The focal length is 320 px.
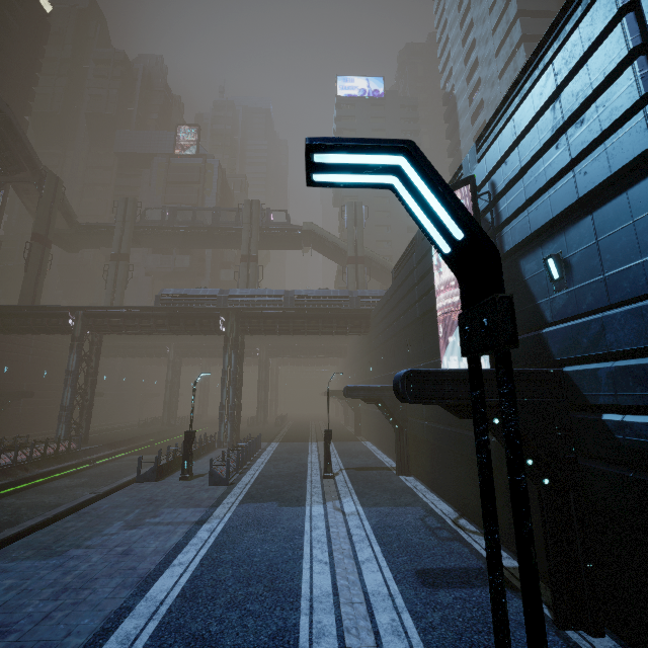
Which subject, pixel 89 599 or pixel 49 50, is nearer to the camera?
pixel 89 599

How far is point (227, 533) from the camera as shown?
34.8ft

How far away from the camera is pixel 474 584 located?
769cm

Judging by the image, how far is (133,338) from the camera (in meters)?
44.3

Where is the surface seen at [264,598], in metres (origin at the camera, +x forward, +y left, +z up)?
(7.18, 1.31, -6.09)

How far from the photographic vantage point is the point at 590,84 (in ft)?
21.0

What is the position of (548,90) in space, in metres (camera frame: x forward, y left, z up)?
(7.57, -5.24, 5.45)

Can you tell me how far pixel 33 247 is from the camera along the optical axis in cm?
3584

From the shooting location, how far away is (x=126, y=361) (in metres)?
58.9

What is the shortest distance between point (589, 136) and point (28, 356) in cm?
5231

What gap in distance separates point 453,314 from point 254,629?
10678 mm

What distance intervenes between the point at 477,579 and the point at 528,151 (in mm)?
10746

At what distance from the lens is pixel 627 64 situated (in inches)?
227

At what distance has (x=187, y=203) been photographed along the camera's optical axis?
192ft

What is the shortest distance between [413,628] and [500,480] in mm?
5148

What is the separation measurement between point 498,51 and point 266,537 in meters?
48.6

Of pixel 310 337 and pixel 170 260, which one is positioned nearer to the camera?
pixel 310 337

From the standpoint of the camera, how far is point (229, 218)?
66438 mm

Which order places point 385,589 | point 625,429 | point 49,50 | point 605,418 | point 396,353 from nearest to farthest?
point 625,429
point 605,418
point 385,589
point 396,353
point 49,50

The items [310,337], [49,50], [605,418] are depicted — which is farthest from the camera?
[49,50]

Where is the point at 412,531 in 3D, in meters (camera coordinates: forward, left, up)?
(10.72, -2.93, -6.85)

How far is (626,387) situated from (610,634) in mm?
4744

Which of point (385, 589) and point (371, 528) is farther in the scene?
point (371, 528)
